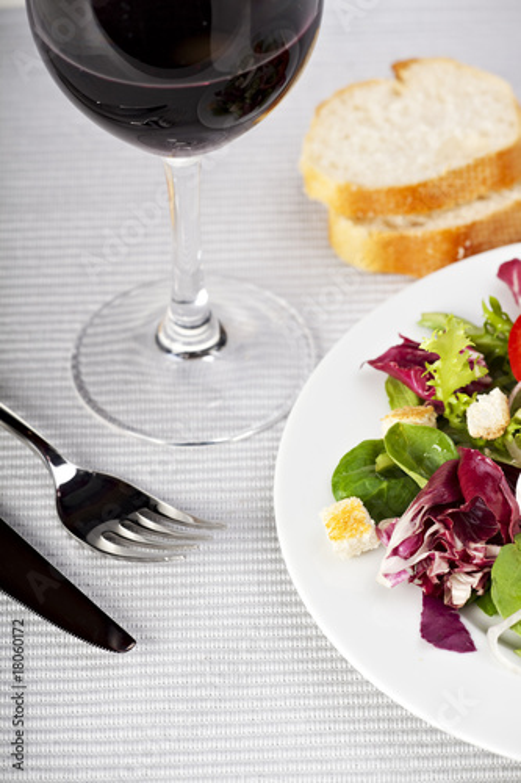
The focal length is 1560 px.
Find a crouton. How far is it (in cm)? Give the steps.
Pixel: (349, 528)
Edges: (337, 503), (362, 552)
Span in the image = sqrt((362 - 337)^2 + (552 - 503)^2) = 55 px
Physical span ≈ 1.5 cm
Distance from the camera = focal length * physical span / span in the image = 1560 * 1.5 / 55 = 42.5 cm
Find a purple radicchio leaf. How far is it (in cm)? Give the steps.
Pixel: (418, 373)
Edges: (371, 359), (490, 384)
Span in the image = sqrt((490 - 371)^2 + (384 - 359)^2) = 122 px
Physical span ≈ 3.7 cm
Distance from the camera = focal length * physical span / span in the image = 1560 * 3.7 / 122 = 47.3 cm
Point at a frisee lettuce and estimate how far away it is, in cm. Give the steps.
Pixel: (452, 368)
Edges: (449, 315), (457, 428)
Span in the image = sqrt((457 - 449)^2 + (428 - 315)^2) = 113 px
Physical span ≈ 3.3 cm
Distance from the camera = focal length * physical span / span in the image = 1560 * 3.3 / 113 = 45.6 cm
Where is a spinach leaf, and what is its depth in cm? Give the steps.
Pixel: (373, 481)
Edges: (343, 458), (407, 505)
Span in the image = sqrt((407 - 343)^2 + (505 - 458)^2) = 79 px
Physical span ≈ 2.2 cm
Distance from the camera = focal length * physical span / span in the image = 1560 * 2.2 / 79 = 43.4 cm
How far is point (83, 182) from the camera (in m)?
0.600
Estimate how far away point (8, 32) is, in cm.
66.6
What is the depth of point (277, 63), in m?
0.429
